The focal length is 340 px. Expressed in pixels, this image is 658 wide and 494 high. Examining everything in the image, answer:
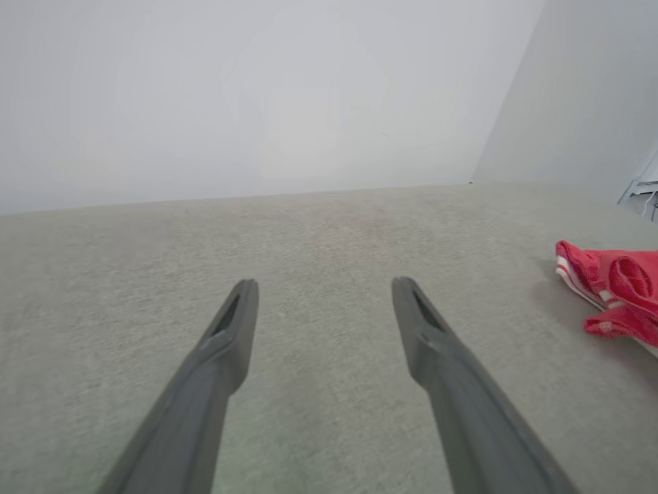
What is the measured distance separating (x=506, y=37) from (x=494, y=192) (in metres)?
0.34

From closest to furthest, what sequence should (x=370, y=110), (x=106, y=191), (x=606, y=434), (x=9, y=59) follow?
(x=606, y=434) < (x=9, y=59) < (x=106, y=191) < (x=370, y=110)

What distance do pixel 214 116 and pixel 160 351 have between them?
343 mm

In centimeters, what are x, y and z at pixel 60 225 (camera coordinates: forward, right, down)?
(25.8, -21.1, -1.7)

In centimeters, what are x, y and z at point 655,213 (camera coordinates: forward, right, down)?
(135.5, 134.5, -13.9)

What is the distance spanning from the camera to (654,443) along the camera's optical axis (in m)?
0.17

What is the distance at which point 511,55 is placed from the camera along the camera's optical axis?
59.0cm

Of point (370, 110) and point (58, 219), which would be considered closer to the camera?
point (58, 219)

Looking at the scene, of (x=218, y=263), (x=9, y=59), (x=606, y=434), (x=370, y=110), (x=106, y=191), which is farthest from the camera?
(x=370, y=110)

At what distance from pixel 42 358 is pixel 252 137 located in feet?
1.22

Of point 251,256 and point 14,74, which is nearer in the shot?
point 251,256

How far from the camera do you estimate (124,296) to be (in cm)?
20.3

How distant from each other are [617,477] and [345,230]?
0.721 feet

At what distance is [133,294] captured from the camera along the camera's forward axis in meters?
0.20

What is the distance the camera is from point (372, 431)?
157 mm

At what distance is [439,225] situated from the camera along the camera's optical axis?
31.7 centimetres

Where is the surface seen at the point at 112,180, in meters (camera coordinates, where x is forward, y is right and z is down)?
(0.415, -0.272, -0.084)

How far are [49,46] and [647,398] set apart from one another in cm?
55.8

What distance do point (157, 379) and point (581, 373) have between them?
23.6 cm

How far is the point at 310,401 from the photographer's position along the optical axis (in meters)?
0.16

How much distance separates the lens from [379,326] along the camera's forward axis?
8.11 inches

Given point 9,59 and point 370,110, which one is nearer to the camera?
point 9,59

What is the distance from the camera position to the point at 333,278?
237 millimetres
